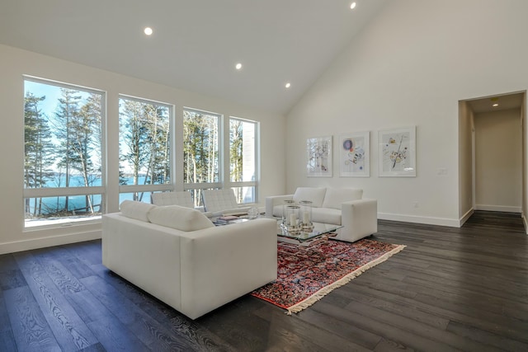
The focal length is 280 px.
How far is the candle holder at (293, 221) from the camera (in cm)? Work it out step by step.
Opposite edges: (292, 205), (293, 234)
Physical size ≈ 37.9 cm
Size in pixels = √((293 - 292)² + (234 - 205)²) = 29 px
Distance = focal length × physical size / size in pixels = 280 × 37.9 / 29 = 365.9 cm
